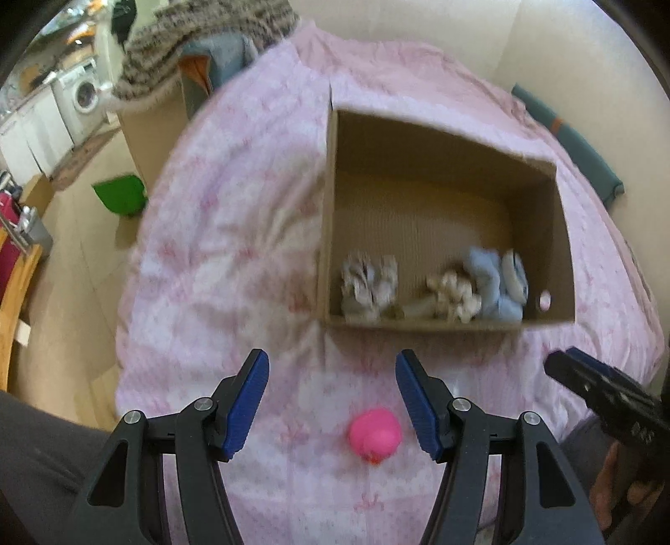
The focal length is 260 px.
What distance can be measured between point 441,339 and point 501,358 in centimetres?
8.9

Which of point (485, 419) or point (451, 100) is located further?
point (451, 100)

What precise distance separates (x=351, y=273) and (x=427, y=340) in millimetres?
107

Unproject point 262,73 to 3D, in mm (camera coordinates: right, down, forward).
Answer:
(-156, -471, 417)

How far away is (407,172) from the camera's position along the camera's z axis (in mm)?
281

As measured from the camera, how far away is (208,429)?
0.066m

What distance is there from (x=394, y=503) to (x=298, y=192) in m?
0.369

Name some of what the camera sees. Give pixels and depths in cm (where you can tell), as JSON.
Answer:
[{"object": "teal cushion", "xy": [574, 138]}, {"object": "grey knitted blanket", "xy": [162, 43]}, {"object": "cardboard box", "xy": [331, 197], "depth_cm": 17.8}, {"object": "light blue plush", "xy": [496, 283], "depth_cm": 24.3}, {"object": "pink rubber duck", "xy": [375, 435], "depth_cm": 17.7}, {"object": "bedspread", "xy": [234, 234], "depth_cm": 28.6}]

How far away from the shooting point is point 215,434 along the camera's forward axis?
2.53 inches

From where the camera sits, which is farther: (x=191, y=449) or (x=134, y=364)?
(x=134, y=364)

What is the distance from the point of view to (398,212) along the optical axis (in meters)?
0.291

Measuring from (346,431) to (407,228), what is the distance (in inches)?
8.95

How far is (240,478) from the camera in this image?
0.162 meters

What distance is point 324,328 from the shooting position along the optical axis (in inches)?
9.82

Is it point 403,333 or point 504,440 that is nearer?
point 504,440

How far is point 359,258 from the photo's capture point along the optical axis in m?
0.278

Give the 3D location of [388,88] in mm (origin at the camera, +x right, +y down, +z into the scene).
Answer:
(209, -730, 737)

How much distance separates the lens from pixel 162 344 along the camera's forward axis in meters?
0.206
